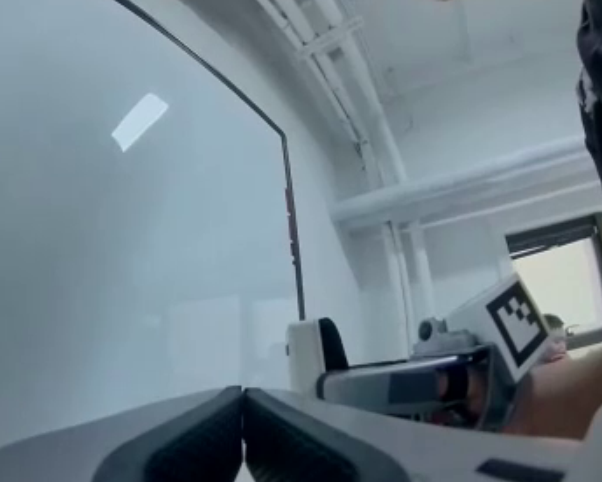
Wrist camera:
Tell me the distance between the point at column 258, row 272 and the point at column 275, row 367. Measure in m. About 0.154 meters.
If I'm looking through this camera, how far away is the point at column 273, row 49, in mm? Estimated at 1830 millimeters.
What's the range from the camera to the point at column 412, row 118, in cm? Depth: 220.5 centimeters.
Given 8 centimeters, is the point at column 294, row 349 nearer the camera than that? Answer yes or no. No
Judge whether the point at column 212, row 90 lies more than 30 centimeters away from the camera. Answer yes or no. Yes
